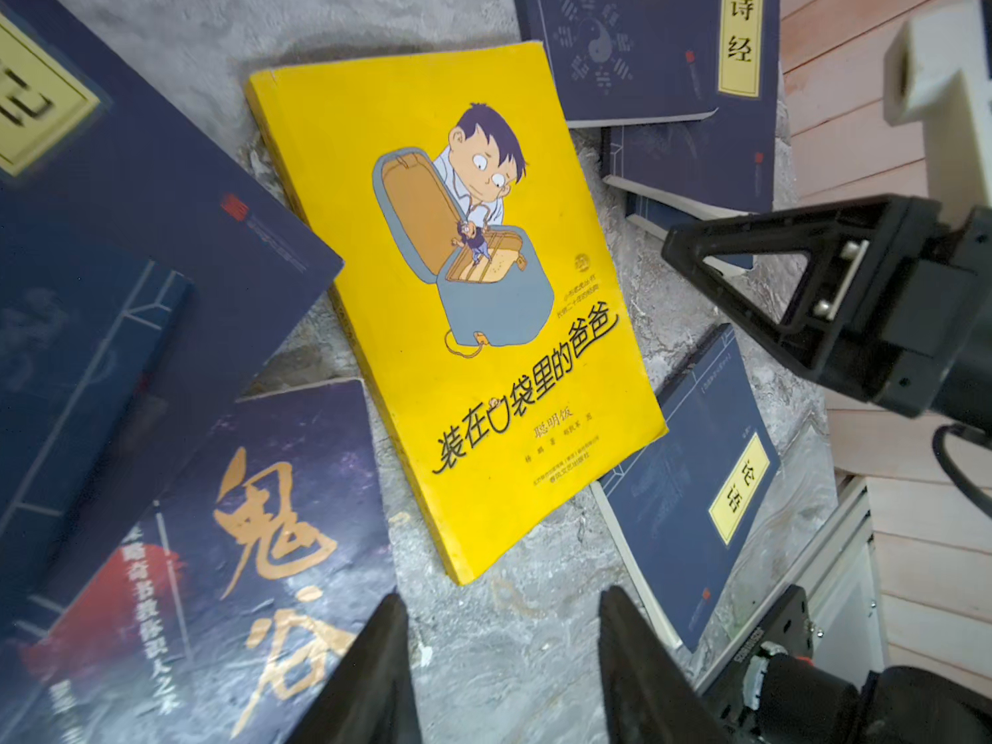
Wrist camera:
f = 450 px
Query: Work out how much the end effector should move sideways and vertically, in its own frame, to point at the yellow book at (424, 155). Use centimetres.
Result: left: 3.4 cm, up: 7.3 cm
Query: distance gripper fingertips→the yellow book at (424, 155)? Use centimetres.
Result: ~16.6 cm
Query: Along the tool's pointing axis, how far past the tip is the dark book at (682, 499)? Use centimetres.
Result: ~16.3 cm
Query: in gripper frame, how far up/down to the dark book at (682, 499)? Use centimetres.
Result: down: 12.8 cm
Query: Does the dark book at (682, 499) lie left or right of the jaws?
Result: right
